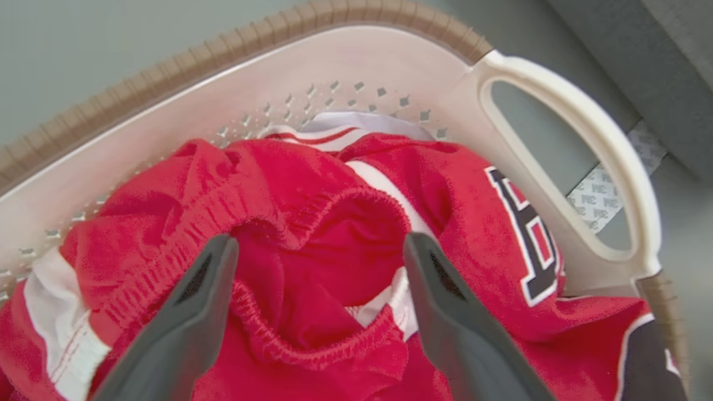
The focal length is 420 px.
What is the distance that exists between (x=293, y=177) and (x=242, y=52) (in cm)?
5.8

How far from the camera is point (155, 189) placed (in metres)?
0.156

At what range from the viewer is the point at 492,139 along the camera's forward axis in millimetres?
197

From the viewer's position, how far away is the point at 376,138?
0.214 metres

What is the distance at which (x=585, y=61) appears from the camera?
16.07 inches

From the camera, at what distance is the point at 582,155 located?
0.395 meters

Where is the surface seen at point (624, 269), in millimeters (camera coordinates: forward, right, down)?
(179, 109, 29)

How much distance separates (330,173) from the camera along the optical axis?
0.169 m

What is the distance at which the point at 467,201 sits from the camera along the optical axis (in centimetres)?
17.1

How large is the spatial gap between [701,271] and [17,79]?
1.958ft

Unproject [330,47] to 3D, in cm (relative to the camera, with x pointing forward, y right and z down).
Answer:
(19.1, -1.2, -7.0)

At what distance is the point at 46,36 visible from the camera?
0.283m

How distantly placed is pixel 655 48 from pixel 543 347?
0.236m

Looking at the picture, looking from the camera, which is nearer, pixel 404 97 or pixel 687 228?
pixel 404 97

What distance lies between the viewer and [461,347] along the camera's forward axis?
0.256 feet

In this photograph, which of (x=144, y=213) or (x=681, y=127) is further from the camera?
(x=681, y=127)

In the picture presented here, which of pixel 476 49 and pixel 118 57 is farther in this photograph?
pixel 118 57

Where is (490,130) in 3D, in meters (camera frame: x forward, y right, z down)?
(0.195, 0.060, -0.031)

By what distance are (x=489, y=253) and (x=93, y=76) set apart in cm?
29.4

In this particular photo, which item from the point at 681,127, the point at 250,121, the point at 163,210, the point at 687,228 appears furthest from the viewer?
the point at 687,228

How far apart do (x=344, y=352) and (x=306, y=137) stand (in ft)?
0.392

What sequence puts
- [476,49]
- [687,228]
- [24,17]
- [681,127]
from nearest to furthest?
[476,49], [24,17], [681,127], [687,228]

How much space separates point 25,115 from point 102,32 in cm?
8.4
